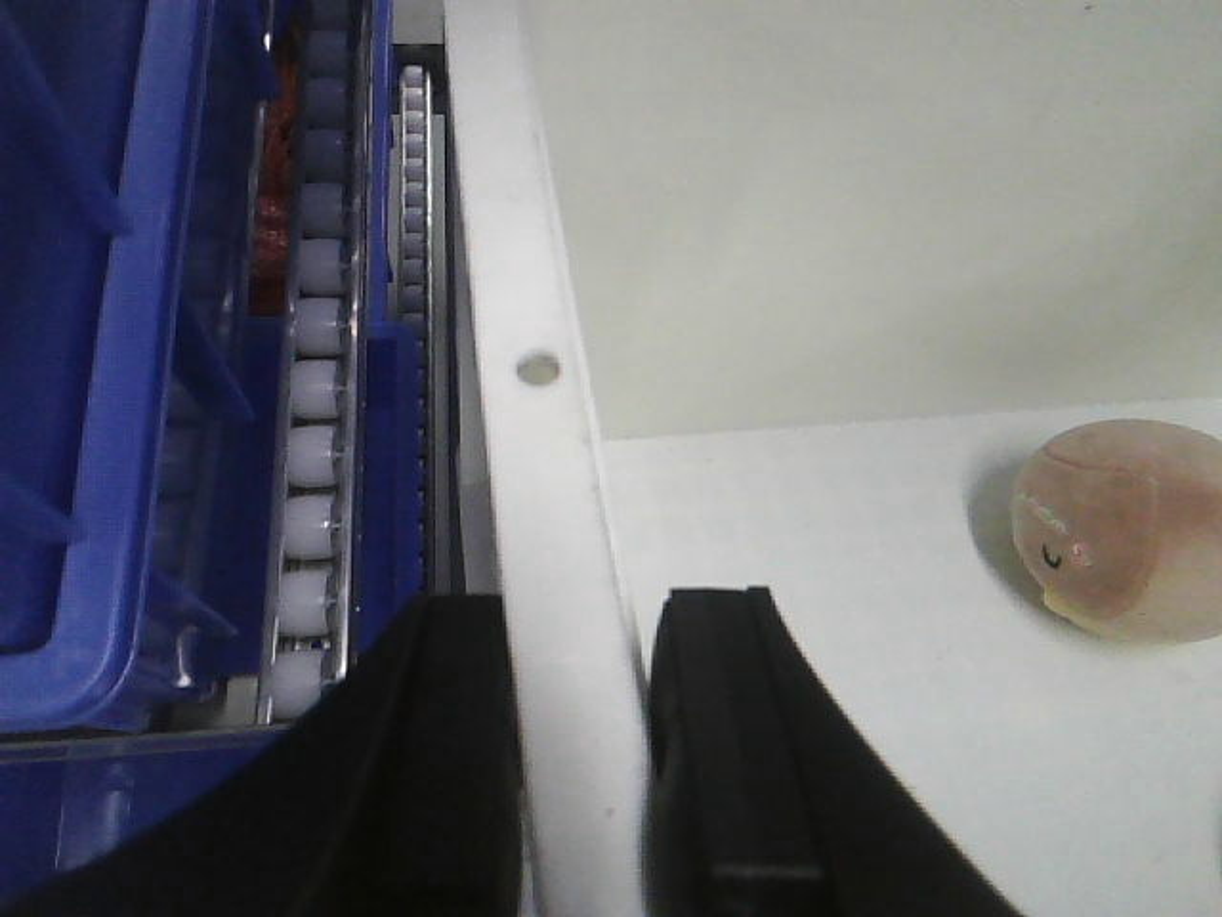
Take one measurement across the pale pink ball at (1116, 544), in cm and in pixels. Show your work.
Real span ≈ 7.9 cm
Edge pixels: (1116, 421), (1116, 642)
Apparent span = 642 − 421 = 221 px
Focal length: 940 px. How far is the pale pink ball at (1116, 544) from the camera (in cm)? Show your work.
Distance = focal length × real span ÷ apparent span = 940 × 7.9 ÷ 221 = 33.6 cm
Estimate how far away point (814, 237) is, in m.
0.298
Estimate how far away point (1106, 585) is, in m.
0.323
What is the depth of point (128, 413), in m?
0.279
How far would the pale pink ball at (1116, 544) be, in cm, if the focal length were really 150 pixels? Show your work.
Distance = focal length × real span ÷ apparent span = 150 × 7.9 ÷ 221 = 5.4 cm
